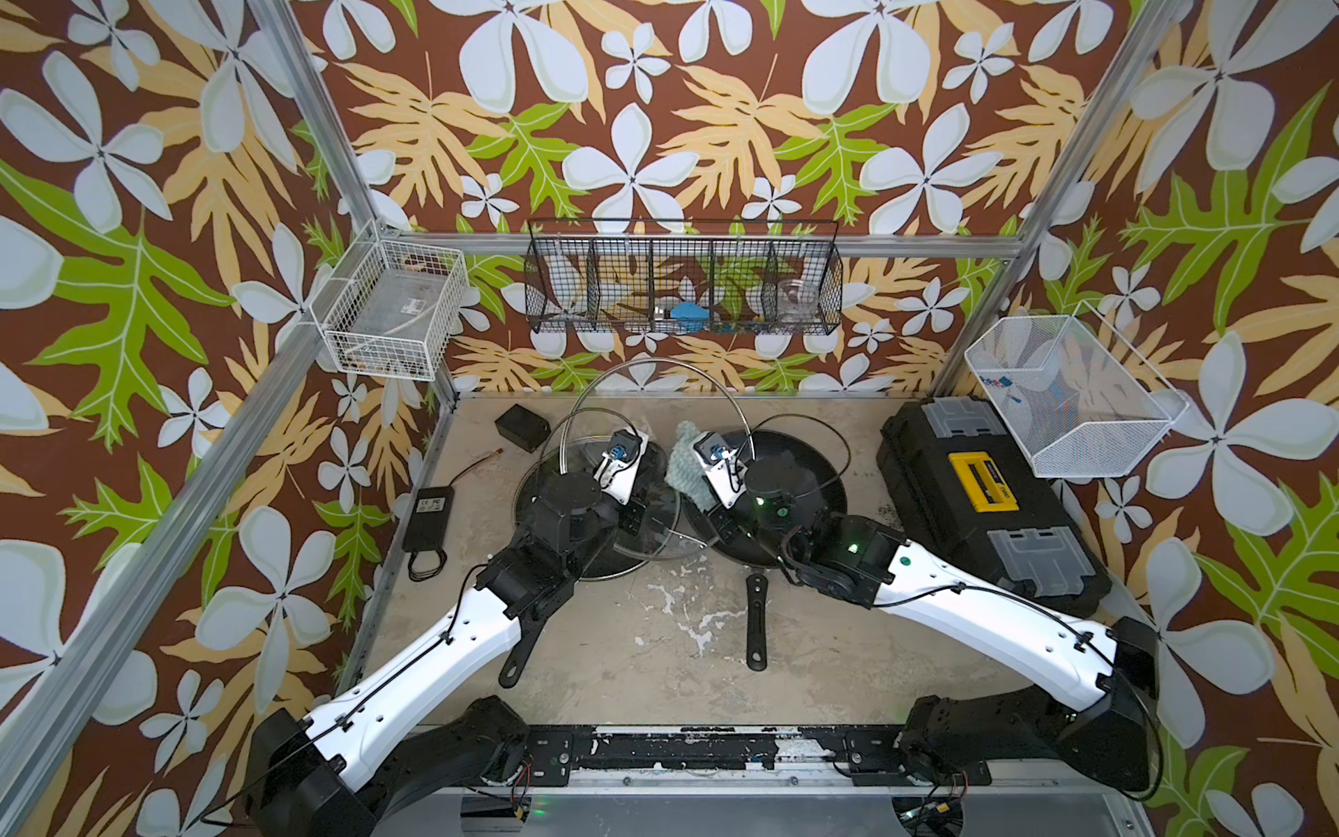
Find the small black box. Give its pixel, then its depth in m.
(533, 430), 1.116 m
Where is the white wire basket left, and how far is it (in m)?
(392, 308), 0.871 m
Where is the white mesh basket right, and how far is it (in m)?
(1079, 401), 0.832 m
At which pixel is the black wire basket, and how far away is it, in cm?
(716, 278), 99.6 cm
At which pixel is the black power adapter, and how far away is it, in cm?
(429, 520), 100.1 cm
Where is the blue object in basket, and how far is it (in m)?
(692, 315), 0.952 m
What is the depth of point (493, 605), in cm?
51.1
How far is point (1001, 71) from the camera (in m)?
0.76
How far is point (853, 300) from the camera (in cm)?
106.7
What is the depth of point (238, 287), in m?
0.64
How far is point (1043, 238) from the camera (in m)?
0.93
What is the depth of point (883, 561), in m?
0.50
